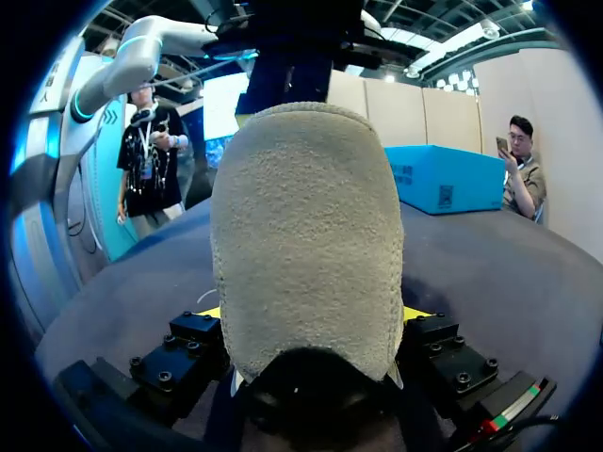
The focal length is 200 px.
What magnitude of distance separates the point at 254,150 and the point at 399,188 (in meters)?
0.48

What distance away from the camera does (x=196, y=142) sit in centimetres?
178.6

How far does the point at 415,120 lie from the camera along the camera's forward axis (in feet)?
6.37

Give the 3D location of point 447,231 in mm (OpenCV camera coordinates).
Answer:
(215, -1, 272)

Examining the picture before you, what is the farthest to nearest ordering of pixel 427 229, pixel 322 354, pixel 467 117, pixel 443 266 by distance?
pixel 467 117, pixel 427 229, pixel 443 266, pixel 322 354

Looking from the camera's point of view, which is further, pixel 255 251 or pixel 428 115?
pixel 428 115

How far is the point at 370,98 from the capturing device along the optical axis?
1.85 metres

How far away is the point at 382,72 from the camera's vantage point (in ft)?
10.63

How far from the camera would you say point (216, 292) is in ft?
0.57

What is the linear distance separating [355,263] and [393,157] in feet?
1.65

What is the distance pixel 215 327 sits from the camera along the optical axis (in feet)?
0.23

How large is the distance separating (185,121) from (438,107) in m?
3.13

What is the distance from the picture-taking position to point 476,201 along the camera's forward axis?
0.35m

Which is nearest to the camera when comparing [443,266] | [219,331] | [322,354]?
[322,354]

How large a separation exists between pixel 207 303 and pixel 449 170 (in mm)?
449

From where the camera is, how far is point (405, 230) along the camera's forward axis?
29.0 cm

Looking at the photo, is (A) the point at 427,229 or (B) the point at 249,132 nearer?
(B) the point at 249,132

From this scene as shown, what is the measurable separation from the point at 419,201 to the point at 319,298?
0.41 m

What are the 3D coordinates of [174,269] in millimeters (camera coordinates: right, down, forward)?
(-187, 51, 213)

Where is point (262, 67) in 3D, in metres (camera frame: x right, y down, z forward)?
(-0.031, -0.096, 0.084)

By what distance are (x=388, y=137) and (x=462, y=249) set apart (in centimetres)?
223.2

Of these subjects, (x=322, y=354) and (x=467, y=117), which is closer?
(x=322, y=354)

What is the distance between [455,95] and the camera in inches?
63.47
